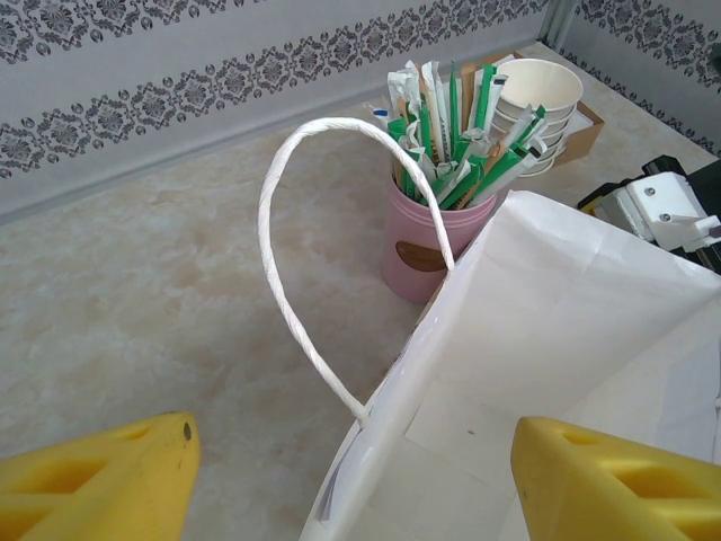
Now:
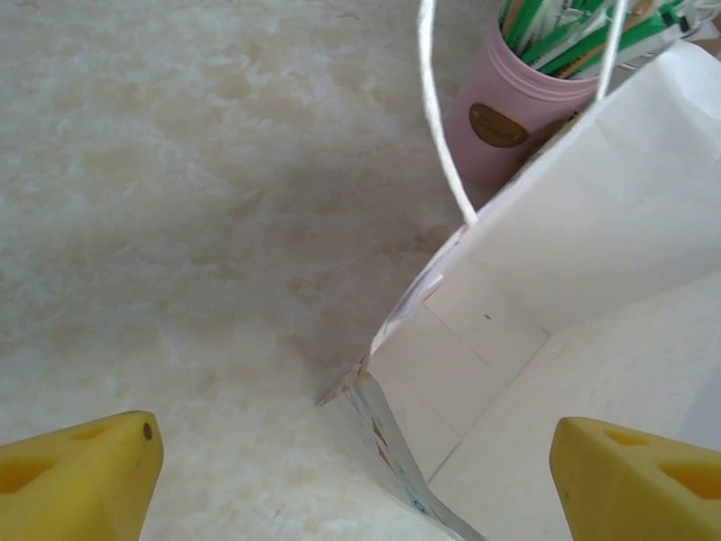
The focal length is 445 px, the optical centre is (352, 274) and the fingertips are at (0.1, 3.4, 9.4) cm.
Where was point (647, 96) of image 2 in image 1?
[510, 230]
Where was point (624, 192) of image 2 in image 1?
[535, 303]
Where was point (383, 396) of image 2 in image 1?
out of view
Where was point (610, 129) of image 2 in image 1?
[496, 257]
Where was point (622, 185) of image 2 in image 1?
[529, 297]
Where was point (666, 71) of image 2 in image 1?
[513, 212]
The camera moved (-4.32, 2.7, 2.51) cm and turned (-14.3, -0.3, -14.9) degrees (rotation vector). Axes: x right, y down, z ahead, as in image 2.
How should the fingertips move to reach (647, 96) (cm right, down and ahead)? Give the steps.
Match in image 1: (510, 230)
Lens distortion: small
With the camera's turn undone = (510, 230) rotated by (14.3, 0.3, 14.9) degrees = (541, 160)
Disparity in x = 541 - 647 = -106 px
Pixels from centre = 541 - 352 = 189 px
Depth = (focal length * move right - pixels from centre * move ahead) / disparity = (445 * (-4.32) - 189 * 2.51) / (-106) = (-1922.4 - 474.39) / (-106) = -2396.79 / (-106) = 22.6 cm
Right of the camera ≈ 15.2 cm
Down from the camera ≈ -9.1 cm
From the fingertips = (right, down, depth) - fingertips = (15.2, -9.1, 22.6) - (0.1, 3.4, 9.4) = (15.1, -12.5, 13.2) cm
Would the fingertips close on that exact spot? no
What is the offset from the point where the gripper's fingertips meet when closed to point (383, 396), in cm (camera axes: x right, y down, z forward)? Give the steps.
Match in image 1: out of view, so can't triangulate
Depth by eye ≈ 13.3 cm
Right of the camera = (x - centre x) * depth / focal length = (383 - 352) * 13.3 / 445 = 0.9 cm
Down from the camera = (y - centre y) * depth / focal length = (396 - 274) * 13.3 / 445 = 3.6 cm
From the fingertips = (right, down, depth) - fingertips = (0.9, 3.6, 13.3) - (0.1, 3.4, 9.4) = (0.8, 0.2, 3.9) cm
Would the fingertips close on that exact spot? no
